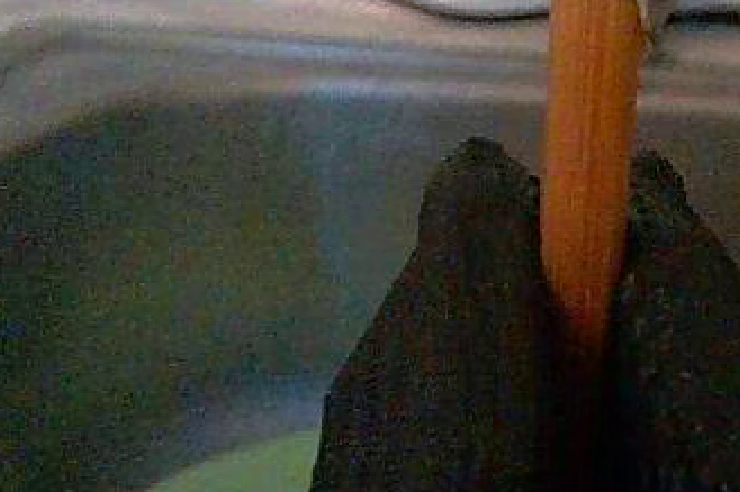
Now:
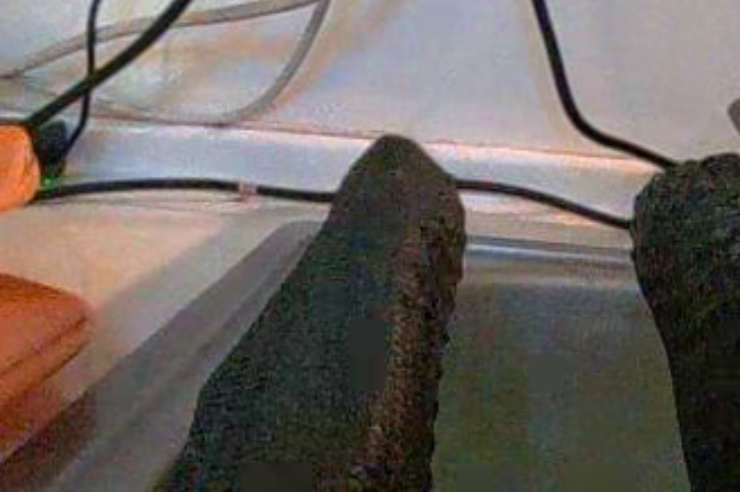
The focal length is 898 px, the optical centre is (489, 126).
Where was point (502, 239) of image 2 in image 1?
[290, 36]
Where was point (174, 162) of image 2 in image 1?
out of view
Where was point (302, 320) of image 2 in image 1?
on the gripper
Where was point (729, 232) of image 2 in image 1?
on the gripper
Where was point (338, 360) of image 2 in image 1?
on the gripper
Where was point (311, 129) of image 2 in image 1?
out of view
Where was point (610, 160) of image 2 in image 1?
out of view
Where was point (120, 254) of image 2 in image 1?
out of view
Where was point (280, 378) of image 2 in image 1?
on the gripper
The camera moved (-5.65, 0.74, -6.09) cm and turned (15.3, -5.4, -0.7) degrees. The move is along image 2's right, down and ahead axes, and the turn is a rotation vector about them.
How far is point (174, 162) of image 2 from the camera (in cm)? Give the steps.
Same point in image 1: out of view, so can't triangulate
Depth ≈ 50.1 cm
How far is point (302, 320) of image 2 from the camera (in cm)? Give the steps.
Same point in image 1: it moves with the camera, so can't triangulate
Depth ≈ 7.0 cm
